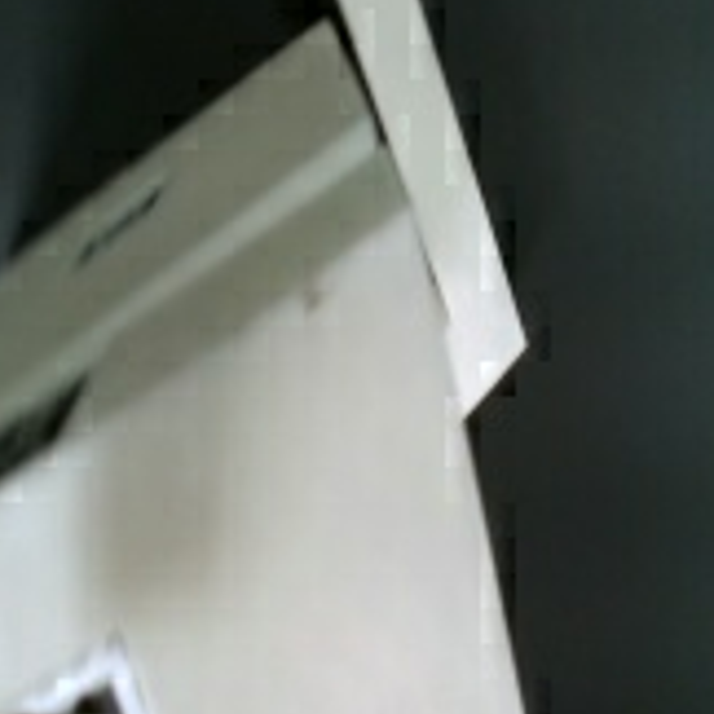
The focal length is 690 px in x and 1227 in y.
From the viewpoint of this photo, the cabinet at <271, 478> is 9 cm away.
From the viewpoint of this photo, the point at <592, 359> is 27 cm away.
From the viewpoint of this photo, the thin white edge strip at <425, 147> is 22 cm away.
